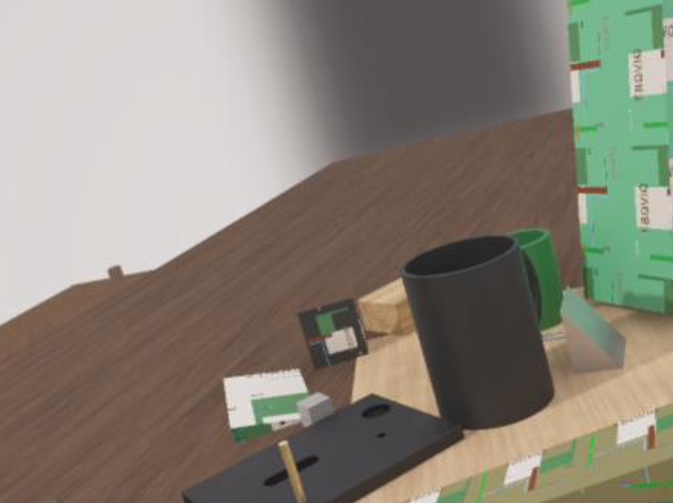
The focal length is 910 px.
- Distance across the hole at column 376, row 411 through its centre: 0.8in
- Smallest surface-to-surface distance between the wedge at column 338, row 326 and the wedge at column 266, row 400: 0.5in
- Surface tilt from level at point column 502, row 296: 90°
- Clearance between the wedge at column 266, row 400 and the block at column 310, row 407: 0.2in
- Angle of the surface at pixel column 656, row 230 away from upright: 11°
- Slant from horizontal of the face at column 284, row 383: 12°
